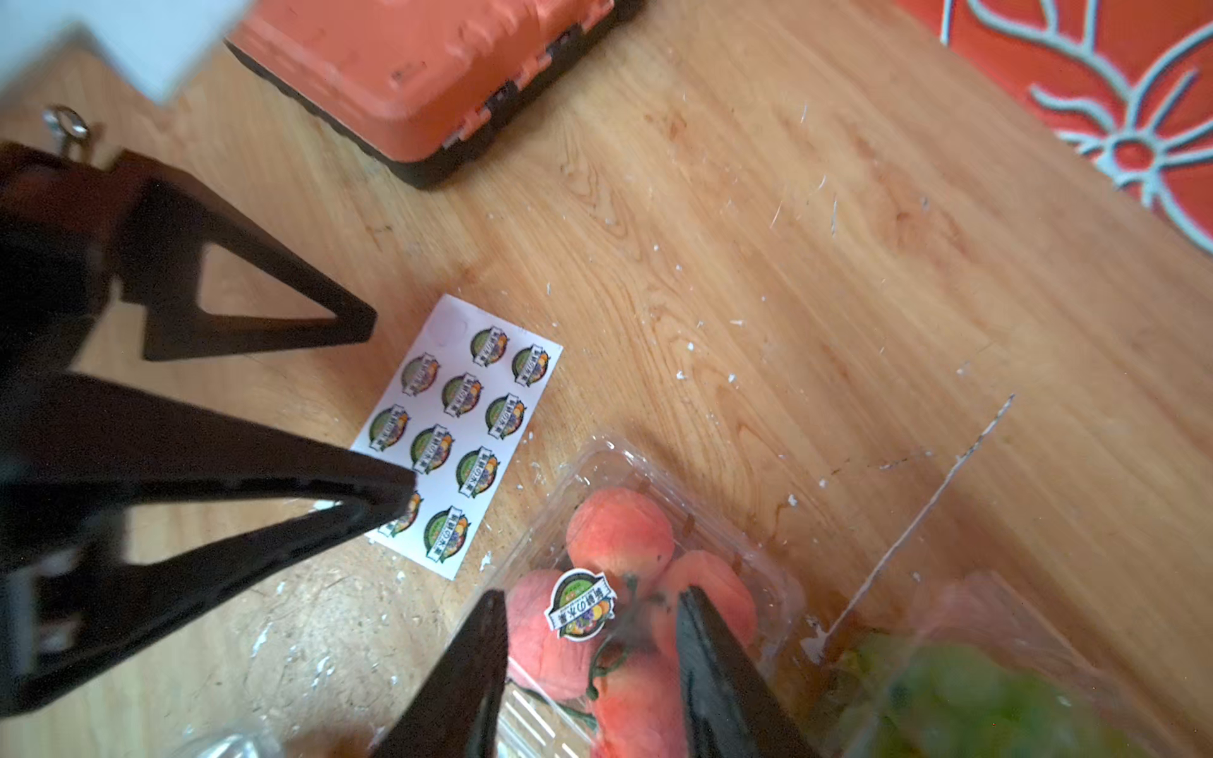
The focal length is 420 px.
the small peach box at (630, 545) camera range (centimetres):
16.6
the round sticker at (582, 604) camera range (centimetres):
15.8
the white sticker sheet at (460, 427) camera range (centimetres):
21.9
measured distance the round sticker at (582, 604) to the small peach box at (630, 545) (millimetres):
27
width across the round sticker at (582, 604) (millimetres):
24
